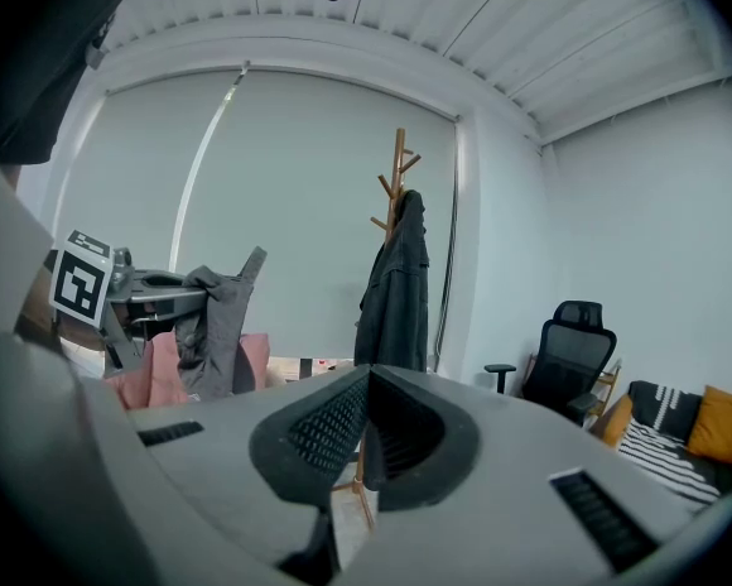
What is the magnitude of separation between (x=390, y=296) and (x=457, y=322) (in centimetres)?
107.6

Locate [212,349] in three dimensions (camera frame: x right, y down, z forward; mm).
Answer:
(-179, 69, 188)

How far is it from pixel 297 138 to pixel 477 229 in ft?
4.377

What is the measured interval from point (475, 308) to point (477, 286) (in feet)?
0.489

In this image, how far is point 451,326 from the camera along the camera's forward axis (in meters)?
1.305

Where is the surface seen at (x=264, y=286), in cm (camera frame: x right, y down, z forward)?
(-58.3, -3.3, 102.7)

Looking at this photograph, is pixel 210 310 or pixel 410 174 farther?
pixel 410 174

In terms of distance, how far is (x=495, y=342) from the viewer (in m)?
1.233

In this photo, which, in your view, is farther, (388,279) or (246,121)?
(246,121)

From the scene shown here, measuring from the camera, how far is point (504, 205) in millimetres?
1143

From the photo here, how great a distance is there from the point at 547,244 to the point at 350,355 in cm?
198.8

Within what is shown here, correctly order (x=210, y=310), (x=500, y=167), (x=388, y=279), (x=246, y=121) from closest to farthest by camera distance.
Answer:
(x=210, y=310)
(x=388, y=279)
(x=246, y=121)
(x=500, y=167)

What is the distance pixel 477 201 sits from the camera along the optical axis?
110.1cm

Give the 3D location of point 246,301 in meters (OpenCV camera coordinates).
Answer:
(-0.142, 0.012, 0.209)

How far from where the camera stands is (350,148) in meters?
1.057

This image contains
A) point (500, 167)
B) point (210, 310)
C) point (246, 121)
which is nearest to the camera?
point (210, 310)

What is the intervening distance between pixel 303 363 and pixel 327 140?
1.460 m

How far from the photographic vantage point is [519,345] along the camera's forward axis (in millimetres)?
1319

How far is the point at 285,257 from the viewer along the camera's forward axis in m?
1.040

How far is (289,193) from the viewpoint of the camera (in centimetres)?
100.4

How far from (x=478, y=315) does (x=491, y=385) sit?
2.190ft

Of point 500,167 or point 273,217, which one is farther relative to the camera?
point 500,167

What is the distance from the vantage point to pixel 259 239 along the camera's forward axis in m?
0.993
